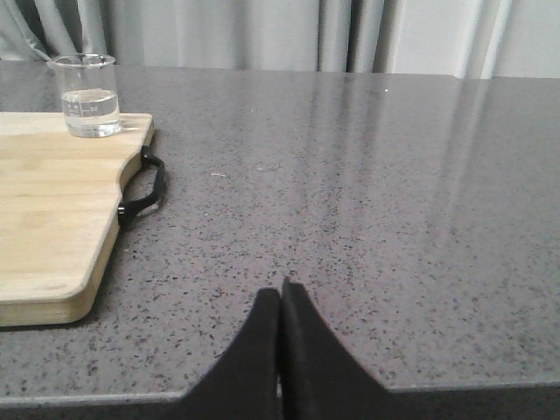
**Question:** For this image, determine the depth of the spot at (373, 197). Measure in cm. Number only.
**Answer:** 33.6

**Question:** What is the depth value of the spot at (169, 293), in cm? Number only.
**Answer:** 22.6

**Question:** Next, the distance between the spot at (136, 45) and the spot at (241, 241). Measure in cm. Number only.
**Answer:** 57.2

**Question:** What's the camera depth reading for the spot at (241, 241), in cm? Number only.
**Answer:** 27.2

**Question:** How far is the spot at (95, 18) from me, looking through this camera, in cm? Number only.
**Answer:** 67.4

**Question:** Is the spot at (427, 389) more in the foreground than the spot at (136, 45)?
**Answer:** yes

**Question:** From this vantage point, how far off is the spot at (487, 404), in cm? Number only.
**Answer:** 18.7

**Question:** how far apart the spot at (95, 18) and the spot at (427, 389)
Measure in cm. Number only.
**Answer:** 70.5

